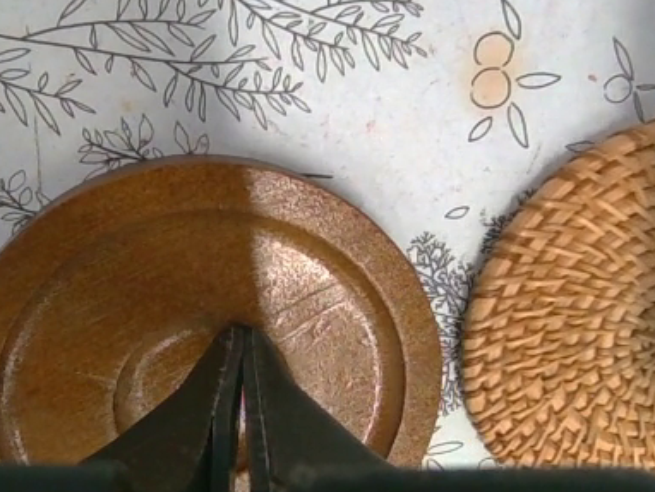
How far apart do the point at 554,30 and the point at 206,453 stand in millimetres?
120

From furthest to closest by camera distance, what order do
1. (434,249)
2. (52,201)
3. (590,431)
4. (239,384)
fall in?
(590,431), (434,249), (52,201), (239,384)

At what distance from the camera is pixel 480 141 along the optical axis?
0.154 metres

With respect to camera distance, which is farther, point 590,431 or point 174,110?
point 590,431

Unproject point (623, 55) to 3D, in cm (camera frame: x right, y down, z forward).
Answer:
(6.6, -4.3, 15.7)

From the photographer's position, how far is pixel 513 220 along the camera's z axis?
6.26 inches

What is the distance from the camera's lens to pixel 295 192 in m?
0.135

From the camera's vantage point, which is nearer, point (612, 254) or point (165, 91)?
point (165, 91)

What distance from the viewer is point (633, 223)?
0.539 feet

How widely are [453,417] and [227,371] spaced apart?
0.083m

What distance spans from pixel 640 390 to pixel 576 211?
55mm

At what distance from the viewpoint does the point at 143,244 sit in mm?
131

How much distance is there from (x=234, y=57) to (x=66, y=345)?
0.225ft

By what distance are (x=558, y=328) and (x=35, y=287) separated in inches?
4.77

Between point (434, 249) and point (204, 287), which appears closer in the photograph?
point (204, 287)

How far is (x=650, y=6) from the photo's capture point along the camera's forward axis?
15.6cm

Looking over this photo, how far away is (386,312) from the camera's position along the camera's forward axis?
15.0 cm

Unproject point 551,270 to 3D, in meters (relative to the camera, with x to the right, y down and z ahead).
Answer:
(0.052, 0.006, 0.163)

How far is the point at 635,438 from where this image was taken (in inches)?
7.23

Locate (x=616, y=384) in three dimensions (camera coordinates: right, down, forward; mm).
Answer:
(73, 35, 177)

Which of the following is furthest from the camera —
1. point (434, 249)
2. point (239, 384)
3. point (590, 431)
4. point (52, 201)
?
point (590, 431)

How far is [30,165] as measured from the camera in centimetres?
12.9
